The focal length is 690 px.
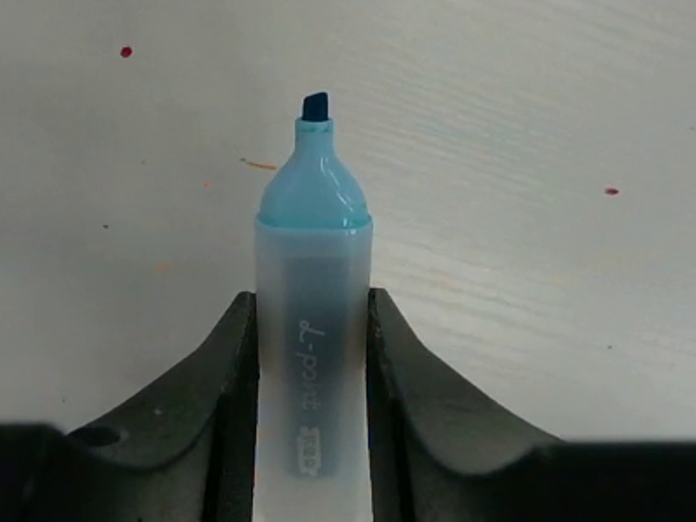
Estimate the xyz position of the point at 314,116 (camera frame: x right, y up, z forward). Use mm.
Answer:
(-6, 28, 129)

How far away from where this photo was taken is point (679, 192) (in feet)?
0.642

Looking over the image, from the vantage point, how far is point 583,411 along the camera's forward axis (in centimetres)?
21.1

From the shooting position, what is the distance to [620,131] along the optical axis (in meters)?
0.188

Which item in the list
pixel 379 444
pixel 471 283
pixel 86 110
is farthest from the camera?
pixel 471 283

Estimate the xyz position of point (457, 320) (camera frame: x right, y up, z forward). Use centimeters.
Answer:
(3.1, -1.7, 19.7)

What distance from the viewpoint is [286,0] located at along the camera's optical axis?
0.166 m

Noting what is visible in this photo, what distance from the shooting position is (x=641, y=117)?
0.188 metres

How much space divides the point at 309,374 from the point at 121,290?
68mm

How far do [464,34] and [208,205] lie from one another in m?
0.080

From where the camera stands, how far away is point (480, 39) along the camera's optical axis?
0.175 metres

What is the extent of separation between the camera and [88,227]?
175 millimetres

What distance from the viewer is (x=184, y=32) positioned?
0.540ft

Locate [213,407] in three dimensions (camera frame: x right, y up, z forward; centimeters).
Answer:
(-1.7, -1.8, 8.6)

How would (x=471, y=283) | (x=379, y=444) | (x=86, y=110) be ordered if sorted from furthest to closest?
(x=471, y=283) → (x=86, y=110) → (x=379, y=444)

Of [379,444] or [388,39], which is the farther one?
[388,39]

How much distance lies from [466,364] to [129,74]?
122 mm

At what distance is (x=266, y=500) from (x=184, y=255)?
65 millimetres

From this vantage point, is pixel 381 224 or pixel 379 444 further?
pixel 381 224

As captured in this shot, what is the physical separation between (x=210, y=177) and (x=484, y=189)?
0.074 metres

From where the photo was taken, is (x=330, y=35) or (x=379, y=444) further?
(x=330, y=35)

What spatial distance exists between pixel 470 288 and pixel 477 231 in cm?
1.7

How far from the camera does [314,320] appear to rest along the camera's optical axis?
137 mm
